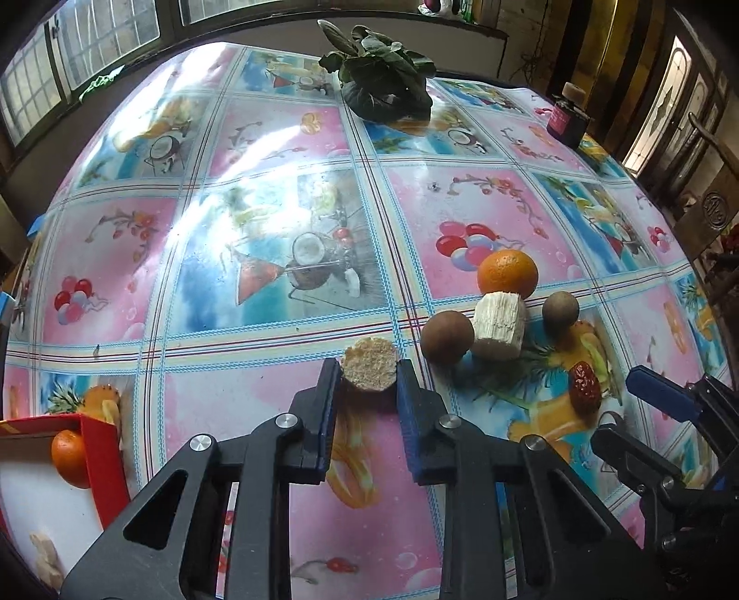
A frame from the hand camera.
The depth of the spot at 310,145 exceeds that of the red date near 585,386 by 113mm.
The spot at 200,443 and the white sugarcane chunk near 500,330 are 123mm apart.
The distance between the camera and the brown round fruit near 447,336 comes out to 117mm.
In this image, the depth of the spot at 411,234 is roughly 173mm.
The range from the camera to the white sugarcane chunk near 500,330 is 117mm.
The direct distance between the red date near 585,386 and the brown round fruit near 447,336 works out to 88mm.
